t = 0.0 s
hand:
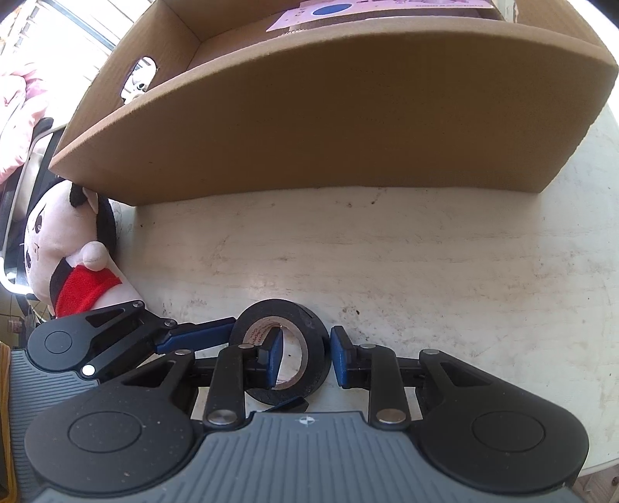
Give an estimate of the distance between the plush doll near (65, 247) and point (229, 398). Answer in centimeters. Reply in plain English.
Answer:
I'd say 23.0 centimetres.
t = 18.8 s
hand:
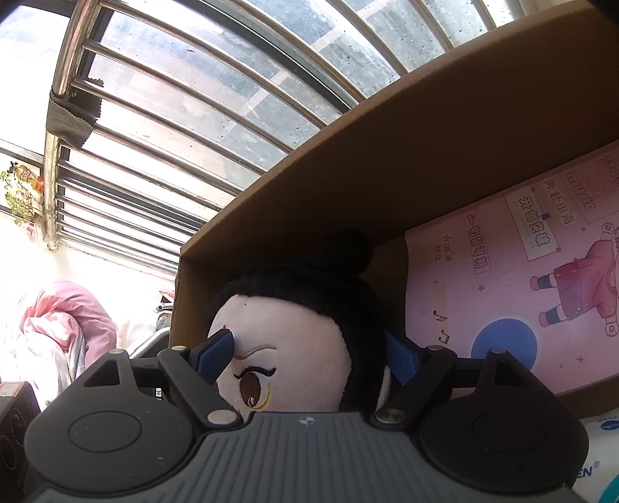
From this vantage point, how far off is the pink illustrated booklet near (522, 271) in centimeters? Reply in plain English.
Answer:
That's 11.7 centimetres.
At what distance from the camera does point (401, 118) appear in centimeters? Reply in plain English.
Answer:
12.6 centimetres.
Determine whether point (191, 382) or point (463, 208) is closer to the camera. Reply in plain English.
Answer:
Point (191, 382) is nearer.
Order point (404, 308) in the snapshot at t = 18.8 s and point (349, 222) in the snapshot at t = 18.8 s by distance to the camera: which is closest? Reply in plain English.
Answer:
Point (404, 308) in the snapshot at t = 18.8 s is in front.
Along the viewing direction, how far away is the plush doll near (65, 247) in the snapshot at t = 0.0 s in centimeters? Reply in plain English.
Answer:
Somewhere near 18.7 centimetres.
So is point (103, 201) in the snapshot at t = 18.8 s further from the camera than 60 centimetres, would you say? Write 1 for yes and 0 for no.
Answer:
1
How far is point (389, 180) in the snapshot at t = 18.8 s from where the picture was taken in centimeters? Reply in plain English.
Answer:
I'd estimate 16.5 centimetres.
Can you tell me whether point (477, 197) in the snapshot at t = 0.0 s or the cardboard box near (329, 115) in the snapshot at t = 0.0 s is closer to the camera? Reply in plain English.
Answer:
The cardboard box near (329, 115) in the snapshot at t = 0.0 s is in front.
